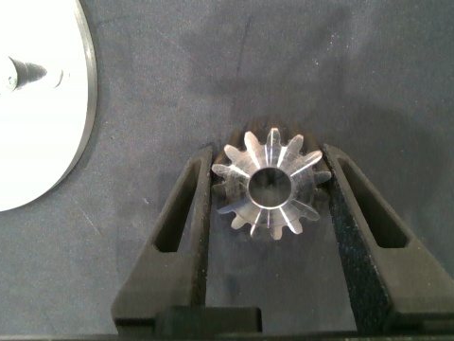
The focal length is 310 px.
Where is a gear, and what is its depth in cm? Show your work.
Position in the image: (284, 170)
Edge pixels: (225, 191), (324, 175)
Apparent span = sqrt((324 - 225)**2 + (191 - 175)**2) = 100 px
Actual span ~ 3.5 cm
Depth = focal length * actual span / apparent span = 310 * 3.5 / 100 = 10.8 cm
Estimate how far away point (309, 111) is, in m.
0.121
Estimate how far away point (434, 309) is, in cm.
6.2
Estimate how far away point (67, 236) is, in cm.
15.3
